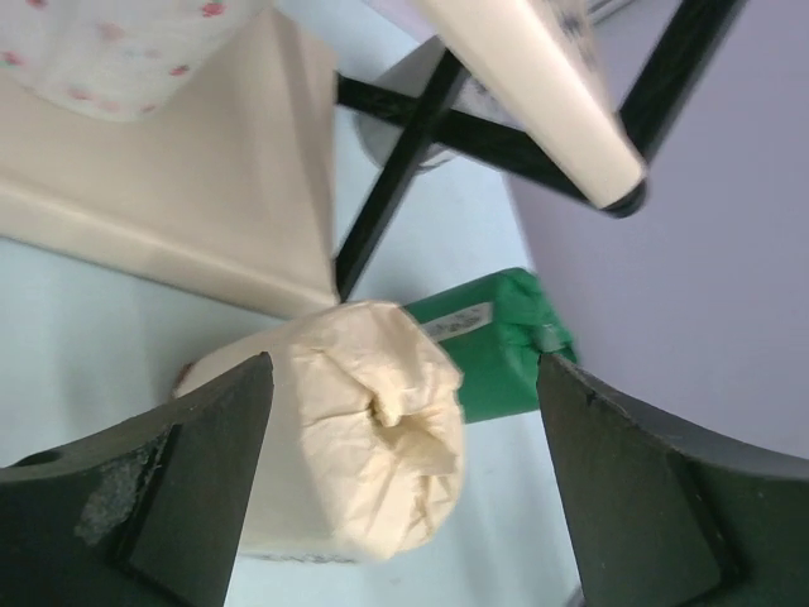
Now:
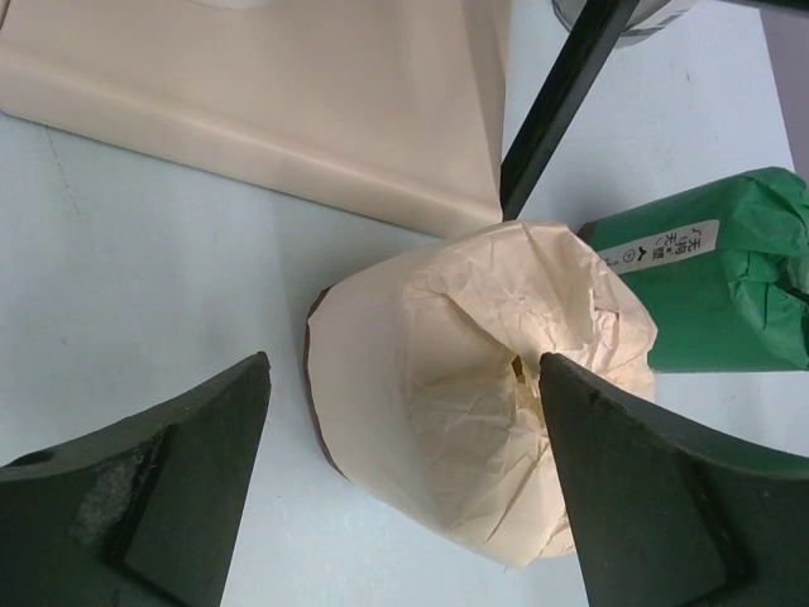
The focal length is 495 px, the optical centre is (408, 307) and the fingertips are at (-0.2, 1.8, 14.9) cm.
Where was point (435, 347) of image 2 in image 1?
[318, 390]
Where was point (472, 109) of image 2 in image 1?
[308, 215]
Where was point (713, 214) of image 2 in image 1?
[485, 298]
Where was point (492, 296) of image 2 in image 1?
[353, 352]
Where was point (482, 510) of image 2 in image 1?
[358, 512]
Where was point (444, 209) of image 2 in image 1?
[291, 295]
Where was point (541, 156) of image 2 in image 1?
[365, 253]
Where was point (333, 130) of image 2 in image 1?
[198, 228]
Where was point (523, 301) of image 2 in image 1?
[374, 355]
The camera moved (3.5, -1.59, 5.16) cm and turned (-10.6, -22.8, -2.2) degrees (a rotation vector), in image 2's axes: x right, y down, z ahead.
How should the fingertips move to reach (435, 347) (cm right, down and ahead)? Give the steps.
In image 1: (318, 390)
Lens distortion: small
With the camera's turn undone = (318, 390) rotated by (10.6, 22.8, 2.2) degrees = (517, 297)
Parallax in x = 517 - 435 = 82 px
Pixels from centre = 517 - 408 = 109 px
Depth = (focal length * move right - pixels from centre * move ahead) / parallax = (495 * 3.5 - 109 * 5.16) / 82 = (1732.5 - 562.44) / 82 = 1170.06 / 82 = 14.3 cm
Right of the camera = (x - centre x) * depth / focal length = (435 - 408) * 14.3 / 495 = 0.8 cm
Down from the camera = (y - centre y) * depth / focal length = (347 - 307) * 14.3 / 495 = 1.2 cm
From the fingertips = (right, down, depth) - fingertips = (0.8, 1.2, 14.3) - (-0.2, 1.8, 14.9) = (1.0, -0.6, -0.6) cm
Between the fingers? yes
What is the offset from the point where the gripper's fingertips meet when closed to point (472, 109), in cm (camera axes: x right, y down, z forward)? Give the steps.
In image 1: (308, 215)
Lens distortion: small
With the camera's turn undone = (308, 215) rotated by (10.6, 22.8, 2.2) degrees = (514, 114)
Parallax in x = 514 - 472 = 42 px
Pixels from centre = 514 - 408 = 106 px
Depth = (focal length * move right - pixels from centre * move ahead) / parallax = (495 * 3.5 - 106 * 5.16) / 42 = (1732.5 - 546.96) / 42 = 1185.54 / 42 = 28.2 cm
Right of the camera = (x - centre x) * depth / focal length = (472 - 408) * 28.2 / 495 = 3.6 cm
Down from the camera = (y - centre y) * depth / focal length = (109 - 307) * 28.2 / 495 = -11.3 cm
From the fingertips = (right, down, depth) - fingertips = (3.6, -11.3, 28.2) - (-0.2, 1.8, 14.9) = (3.8, -13.1, 13.3) cm
Between the fingers? no
